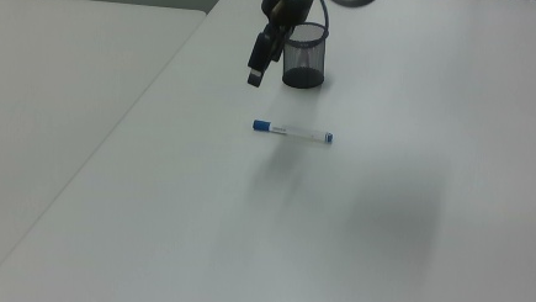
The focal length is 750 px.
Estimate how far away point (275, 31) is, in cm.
116.1
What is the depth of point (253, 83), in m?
1.213
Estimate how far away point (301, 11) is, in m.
1.138
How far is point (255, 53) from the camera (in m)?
1.160
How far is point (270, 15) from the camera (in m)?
1.150
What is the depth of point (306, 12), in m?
1.147
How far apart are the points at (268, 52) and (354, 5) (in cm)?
18.5
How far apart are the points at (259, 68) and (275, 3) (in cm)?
10.2
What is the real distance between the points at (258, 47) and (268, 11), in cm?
5.7
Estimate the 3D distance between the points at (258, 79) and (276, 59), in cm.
9.2
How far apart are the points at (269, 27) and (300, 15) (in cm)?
5.1
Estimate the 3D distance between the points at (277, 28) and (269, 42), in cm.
3.2
